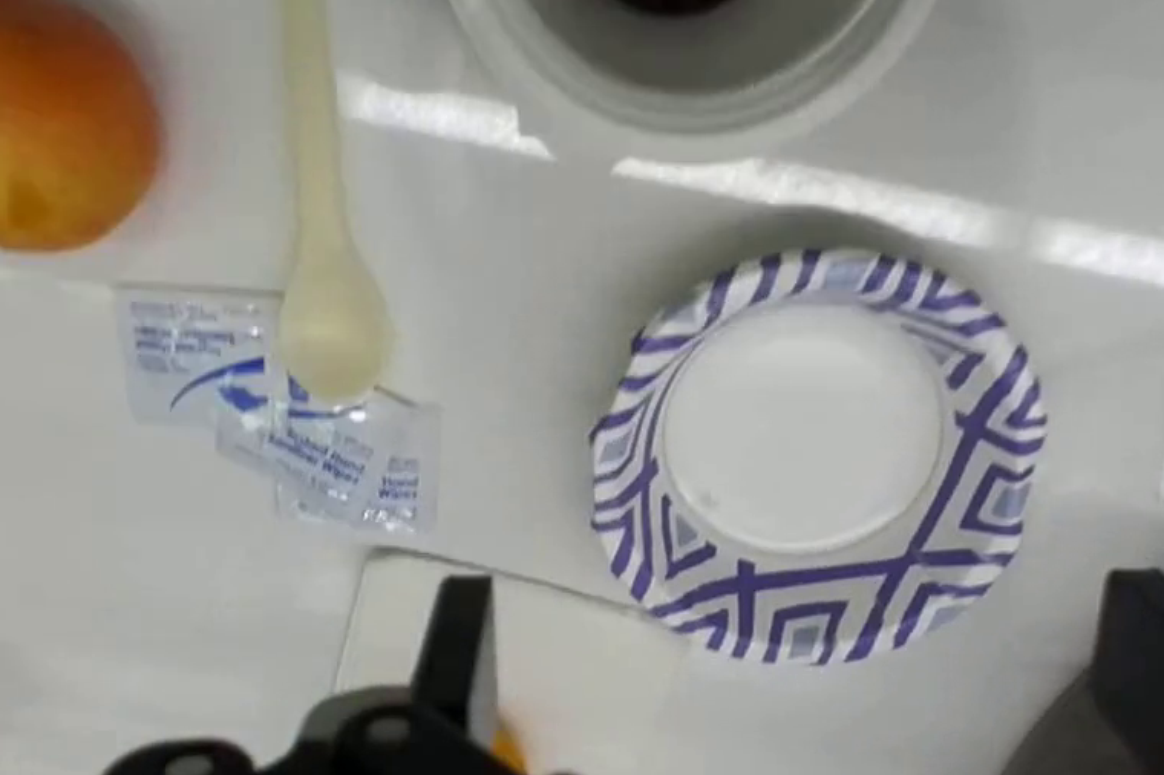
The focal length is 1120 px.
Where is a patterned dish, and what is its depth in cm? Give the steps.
Location: (817, 608)
Edge pixels: (591, 457), (1037, 457)
Size in the image = 1037 - 591 = 446 px
Real size ≈ 14.5 cm
Distance = focal length * real size / size in the image = 1120 * 14.5 / 446 = 36.4 cm
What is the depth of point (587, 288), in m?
0.372
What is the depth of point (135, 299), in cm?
37.8
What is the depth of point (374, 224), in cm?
36.5
